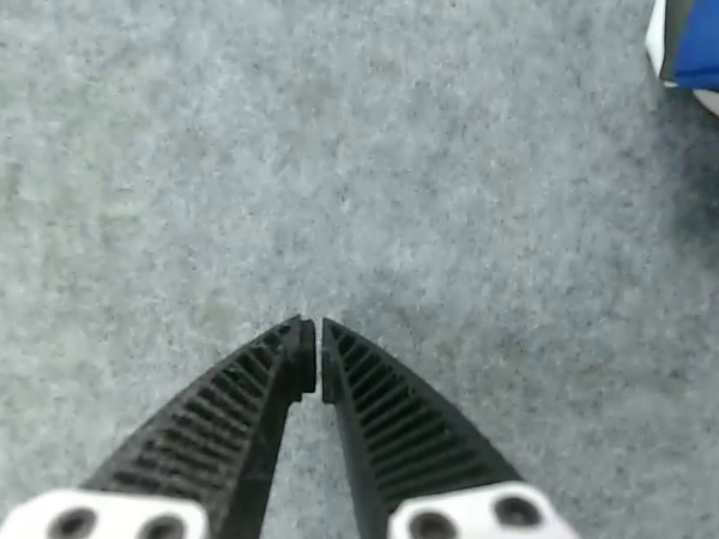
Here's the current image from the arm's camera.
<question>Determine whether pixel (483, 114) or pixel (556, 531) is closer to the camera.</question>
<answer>pixel (556, 531)</answer>
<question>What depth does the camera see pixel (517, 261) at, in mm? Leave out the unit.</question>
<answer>139</answer>
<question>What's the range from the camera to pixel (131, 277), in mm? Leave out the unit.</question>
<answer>138</answer>
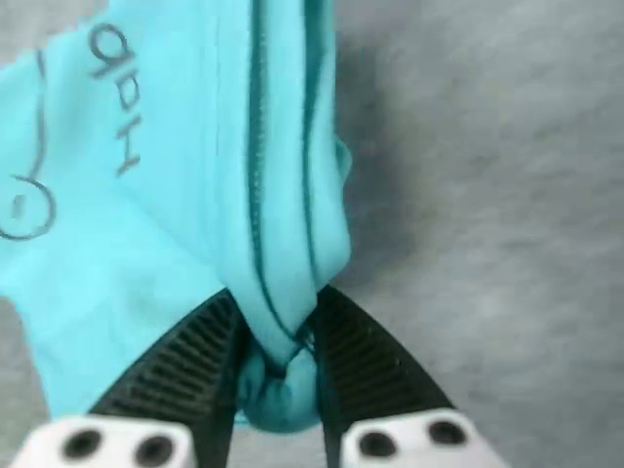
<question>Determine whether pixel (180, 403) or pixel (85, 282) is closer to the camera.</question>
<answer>pixel (180, 403)</answer>
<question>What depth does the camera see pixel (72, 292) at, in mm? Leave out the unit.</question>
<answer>175</answer>
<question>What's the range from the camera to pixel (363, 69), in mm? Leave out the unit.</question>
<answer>165</answer>
